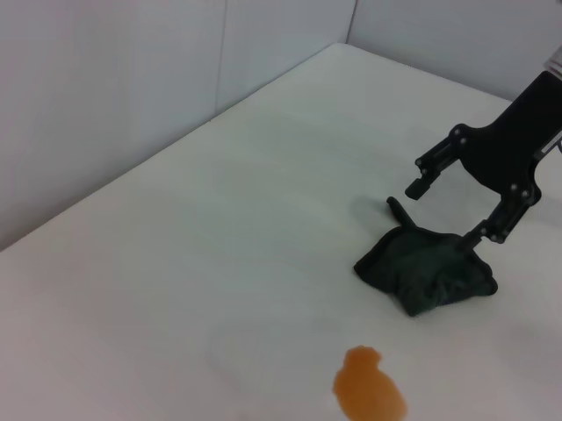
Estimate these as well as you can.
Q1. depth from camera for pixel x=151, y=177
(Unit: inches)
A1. 20.9 in.

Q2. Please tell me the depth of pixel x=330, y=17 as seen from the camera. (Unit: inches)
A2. 32.8 in.

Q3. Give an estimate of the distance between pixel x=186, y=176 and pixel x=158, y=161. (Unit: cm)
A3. 3.6 cm.

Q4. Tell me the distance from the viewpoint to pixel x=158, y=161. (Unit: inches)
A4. 21.7 in.

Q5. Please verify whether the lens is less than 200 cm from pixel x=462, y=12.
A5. Yes.

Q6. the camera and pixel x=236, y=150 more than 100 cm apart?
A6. No.

